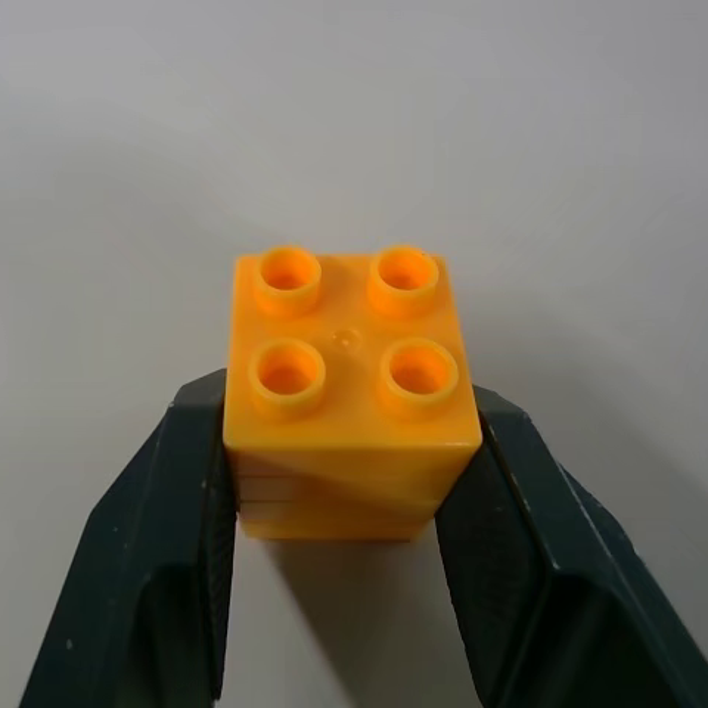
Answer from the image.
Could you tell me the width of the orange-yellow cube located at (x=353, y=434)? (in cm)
3.1

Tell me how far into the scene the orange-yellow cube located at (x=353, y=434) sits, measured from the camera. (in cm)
7.0

